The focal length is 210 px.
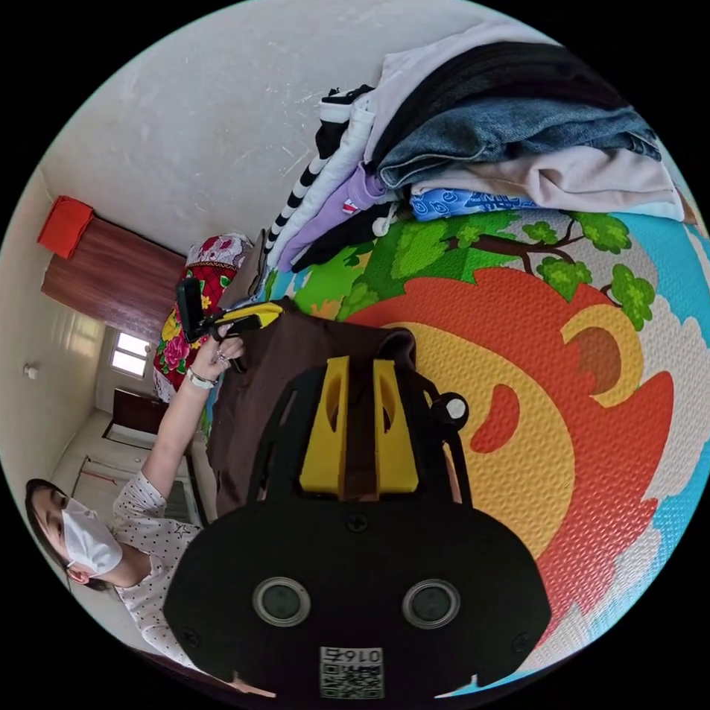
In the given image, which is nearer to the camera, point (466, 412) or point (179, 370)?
point (466, 412)

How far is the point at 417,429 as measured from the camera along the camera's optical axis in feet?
0.245

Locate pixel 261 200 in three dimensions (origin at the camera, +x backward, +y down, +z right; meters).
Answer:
(-0.650, -0.615, -0.372)

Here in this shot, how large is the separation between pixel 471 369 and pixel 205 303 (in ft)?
3.650

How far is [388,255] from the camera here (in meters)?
0.265

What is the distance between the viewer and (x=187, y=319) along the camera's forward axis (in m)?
0.303

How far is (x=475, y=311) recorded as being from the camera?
0.517ft

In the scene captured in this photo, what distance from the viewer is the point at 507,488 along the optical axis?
0.314ft

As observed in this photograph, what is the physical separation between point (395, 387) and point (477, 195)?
0.216m

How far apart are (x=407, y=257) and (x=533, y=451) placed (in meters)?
0.238

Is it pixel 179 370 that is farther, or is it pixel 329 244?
pixel 179 370

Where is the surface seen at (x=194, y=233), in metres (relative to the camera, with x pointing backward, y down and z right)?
(-0.924, -0.744, -0.978)

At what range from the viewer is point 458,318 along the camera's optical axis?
16.7cm

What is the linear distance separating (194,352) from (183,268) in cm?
100.4

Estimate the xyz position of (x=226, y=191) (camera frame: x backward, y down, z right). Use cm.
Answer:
(-60.3, -66.6, -52.4)

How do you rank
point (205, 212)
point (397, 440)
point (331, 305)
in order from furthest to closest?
point (205, 212), point (331, 305), point (397, 440)

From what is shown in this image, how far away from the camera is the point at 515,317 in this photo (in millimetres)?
132

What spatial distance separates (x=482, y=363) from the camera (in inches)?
5.51

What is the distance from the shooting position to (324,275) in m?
0.369

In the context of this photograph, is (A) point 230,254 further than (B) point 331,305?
Yes

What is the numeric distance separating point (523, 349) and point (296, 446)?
15.5 cm

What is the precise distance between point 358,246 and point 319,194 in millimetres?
107

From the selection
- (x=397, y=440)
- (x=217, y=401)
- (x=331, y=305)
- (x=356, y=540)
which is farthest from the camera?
(x=217, y=401)
